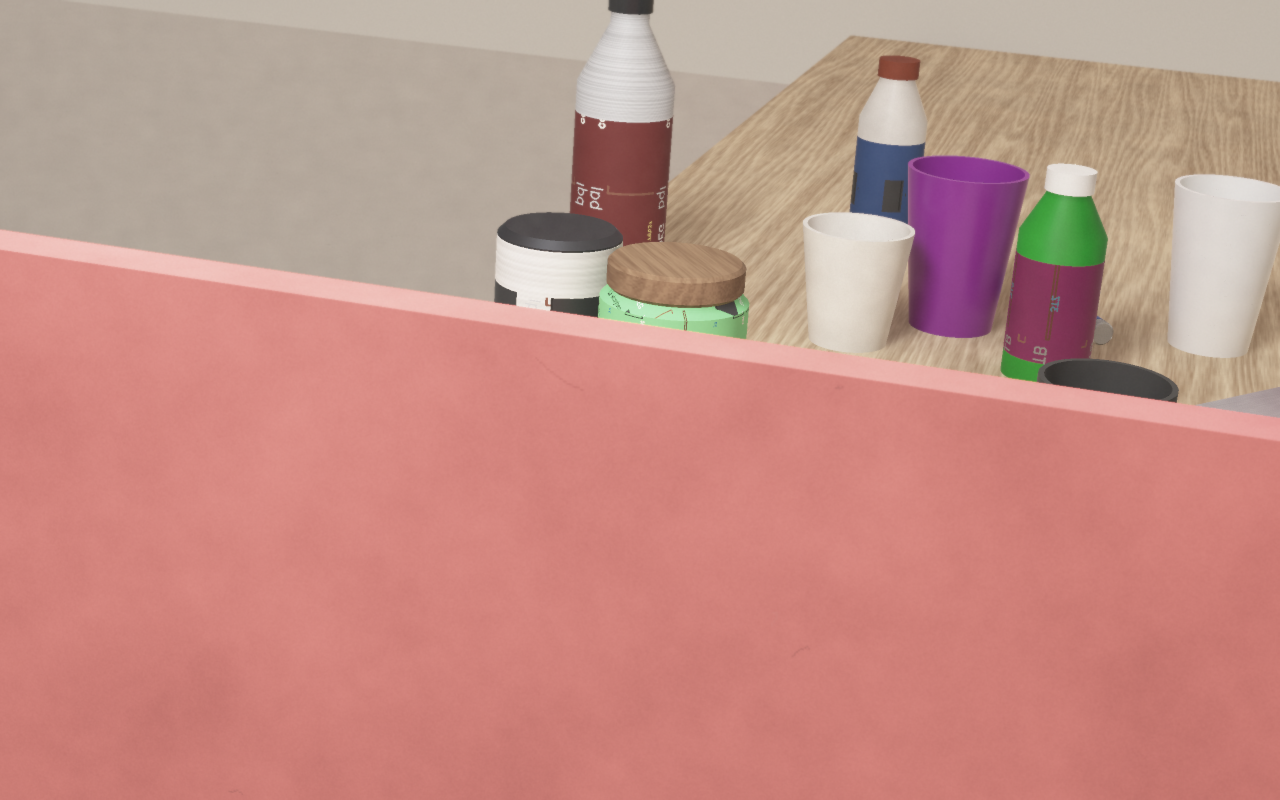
sensor-to-point 1097,363 distance (feet)	3.3
sensor-to-point 1022,656 distance (feet)	1.9
direct distance the bottle located at 1056,276–the cup located at 960,241 (feet)	0.3
distance camera to the cup located at 960,241 (feet)	4.2
straight-line distance point 1033,252 to point 649,178 (feet)	0.9
est. distance point 627,233 to point 1097,363 (feet)	1.4
